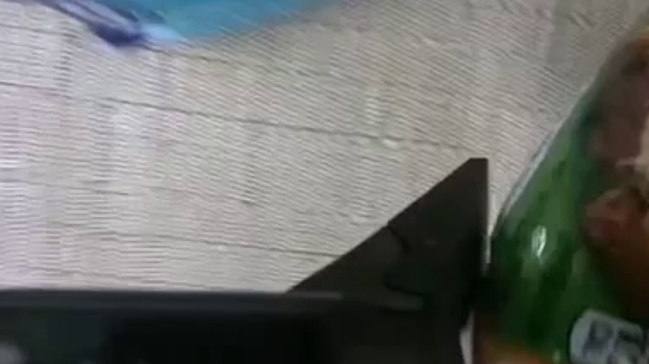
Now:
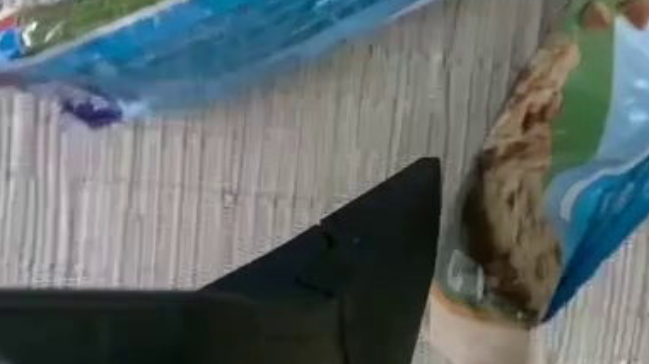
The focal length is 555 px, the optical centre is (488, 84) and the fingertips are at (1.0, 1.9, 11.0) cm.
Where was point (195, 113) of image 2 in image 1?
[221, 40]
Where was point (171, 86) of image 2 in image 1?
[200, 11]
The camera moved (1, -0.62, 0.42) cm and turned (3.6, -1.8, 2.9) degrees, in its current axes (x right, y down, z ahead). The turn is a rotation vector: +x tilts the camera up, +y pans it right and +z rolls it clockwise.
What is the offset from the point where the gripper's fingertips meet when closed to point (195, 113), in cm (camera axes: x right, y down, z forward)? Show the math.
Same point in image 1: (221, 40)
Lens distortion: small
Corrected for the turn = (221, 40) rotated by (-3.6, 1.8, -2.9) degrees = (242, 88)
Disparity in x = 242 - 195 = 47 px
Pixels from centre = 242 - 488 = -246 px
Depth = (focal length · move right - pixels from centre · move ahead) / disparity = (555 · 1 - (-246) · 0.42) / 47 = (555 - (-103.32)) / 47 = 658.32 / 47 = 14.0 cm
Right of the camera = (x - centre x) · depth / focal length = (195 - 488) · 14.0 / 555 = -7.4 cm
Down from the camera = (y - centre y) · depth / focal length = (113 - 84) · 14.0 / 555 = 0.7 cm
Offset = (right, down, depth) - fingertips = (-7.4, 0.7, 14.0) - (1.0, 1.9, 11.0) = (-8.4, -1.2, 3.0) cm
Would closing now pinch that exact spot? no
